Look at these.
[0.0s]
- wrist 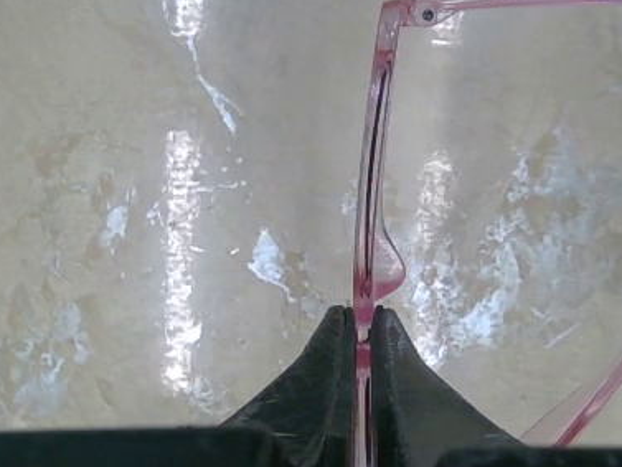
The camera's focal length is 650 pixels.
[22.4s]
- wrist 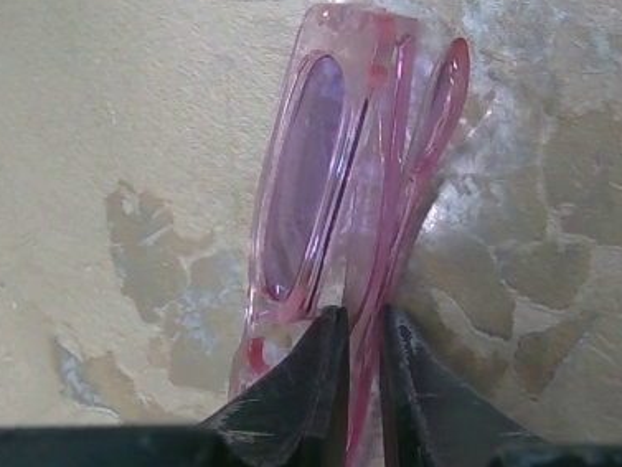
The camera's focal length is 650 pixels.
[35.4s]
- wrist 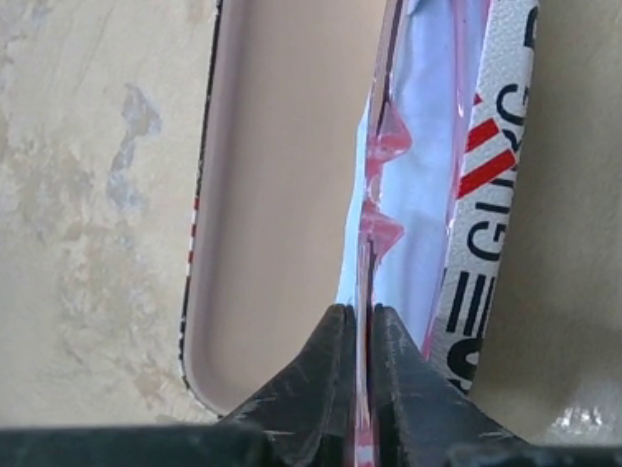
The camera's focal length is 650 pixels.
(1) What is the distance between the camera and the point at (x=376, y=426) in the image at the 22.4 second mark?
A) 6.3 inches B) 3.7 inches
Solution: A) 6.3 inches
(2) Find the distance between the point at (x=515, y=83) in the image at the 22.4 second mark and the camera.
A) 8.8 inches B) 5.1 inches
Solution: B) 5.1 inches
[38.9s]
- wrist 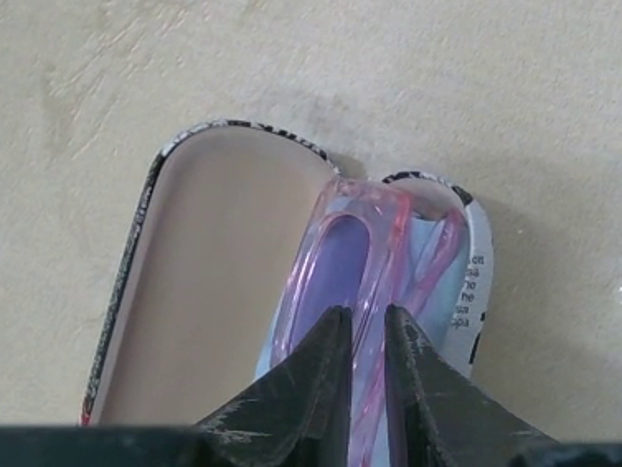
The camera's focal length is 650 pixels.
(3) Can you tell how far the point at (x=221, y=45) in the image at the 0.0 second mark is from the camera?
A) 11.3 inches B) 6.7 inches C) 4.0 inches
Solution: A) 11.3 inches
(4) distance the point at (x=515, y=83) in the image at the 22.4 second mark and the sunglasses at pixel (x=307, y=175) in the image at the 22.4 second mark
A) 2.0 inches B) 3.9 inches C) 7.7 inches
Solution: A) 2.0 inches
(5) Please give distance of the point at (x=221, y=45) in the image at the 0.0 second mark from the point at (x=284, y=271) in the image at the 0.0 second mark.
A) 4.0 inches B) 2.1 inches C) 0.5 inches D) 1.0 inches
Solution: A) 4.0 inches
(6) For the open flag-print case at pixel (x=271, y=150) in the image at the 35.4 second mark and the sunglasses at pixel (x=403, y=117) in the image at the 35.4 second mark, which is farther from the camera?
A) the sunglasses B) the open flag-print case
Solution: B) the open flag-print case
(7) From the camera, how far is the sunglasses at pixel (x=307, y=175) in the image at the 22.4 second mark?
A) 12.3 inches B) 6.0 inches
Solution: B) 6.0 inches
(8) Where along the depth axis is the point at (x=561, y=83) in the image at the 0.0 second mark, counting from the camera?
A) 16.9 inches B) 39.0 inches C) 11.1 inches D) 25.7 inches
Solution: C) 11.1 inches
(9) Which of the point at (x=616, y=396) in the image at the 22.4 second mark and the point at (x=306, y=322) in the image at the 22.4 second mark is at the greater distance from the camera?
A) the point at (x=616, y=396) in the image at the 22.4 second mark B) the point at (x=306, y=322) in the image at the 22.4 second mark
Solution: B) the point at (x=306, y=322) in the image at the 22.4 second mark
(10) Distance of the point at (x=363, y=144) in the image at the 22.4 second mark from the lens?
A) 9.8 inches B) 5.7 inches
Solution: B) 5.7 inches
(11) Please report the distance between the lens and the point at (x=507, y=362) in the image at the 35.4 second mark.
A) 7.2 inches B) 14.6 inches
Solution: A) 7.2 inches
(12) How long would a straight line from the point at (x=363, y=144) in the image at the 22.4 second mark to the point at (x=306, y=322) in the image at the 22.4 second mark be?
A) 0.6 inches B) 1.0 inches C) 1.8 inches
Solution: C) 1.8 inches
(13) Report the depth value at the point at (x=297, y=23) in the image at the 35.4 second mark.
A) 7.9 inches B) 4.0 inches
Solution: A) 7.9 inches
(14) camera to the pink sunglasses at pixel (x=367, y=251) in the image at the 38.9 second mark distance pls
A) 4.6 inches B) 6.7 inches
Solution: B) 6.7 inches
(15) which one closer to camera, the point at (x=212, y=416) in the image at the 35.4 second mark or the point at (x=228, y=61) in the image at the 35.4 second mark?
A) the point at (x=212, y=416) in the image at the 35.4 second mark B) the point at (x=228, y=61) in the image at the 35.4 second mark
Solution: B) the point at (x=228, y=61) in the image at the 35.4 second mark
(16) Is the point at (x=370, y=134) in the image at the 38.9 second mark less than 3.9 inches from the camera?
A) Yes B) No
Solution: B) No
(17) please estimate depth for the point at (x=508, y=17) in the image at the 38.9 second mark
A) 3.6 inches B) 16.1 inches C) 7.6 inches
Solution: C) 7.6 inches
